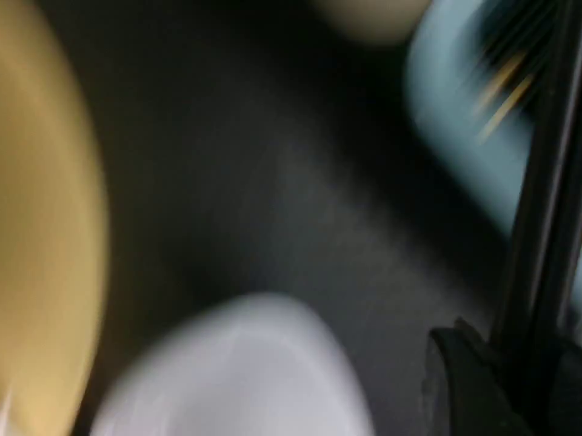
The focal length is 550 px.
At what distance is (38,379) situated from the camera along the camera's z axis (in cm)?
26.8

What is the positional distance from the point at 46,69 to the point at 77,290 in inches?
4.36

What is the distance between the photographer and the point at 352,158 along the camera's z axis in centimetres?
28.9

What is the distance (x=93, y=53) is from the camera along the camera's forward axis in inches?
10.90

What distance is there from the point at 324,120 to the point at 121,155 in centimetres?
10.5

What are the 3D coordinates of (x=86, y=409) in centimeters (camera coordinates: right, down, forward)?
(-10.2, 9.6, 27.5)

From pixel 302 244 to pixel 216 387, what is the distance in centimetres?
8.5

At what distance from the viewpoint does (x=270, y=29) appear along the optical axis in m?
0.283

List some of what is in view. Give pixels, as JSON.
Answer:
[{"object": "chopsticks", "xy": [558, 182]}]

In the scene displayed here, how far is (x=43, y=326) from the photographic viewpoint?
0.885 ft

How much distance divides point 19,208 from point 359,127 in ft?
0.574

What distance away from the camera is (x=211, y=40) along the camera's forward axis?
0.280 meters

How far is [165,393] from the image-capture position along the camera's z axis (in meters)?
0.277

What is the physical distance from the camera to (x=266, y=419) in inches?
10.91

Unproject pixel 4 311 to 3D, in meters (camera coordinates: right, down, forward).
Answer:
(-0.140, 0.046, 0.269)
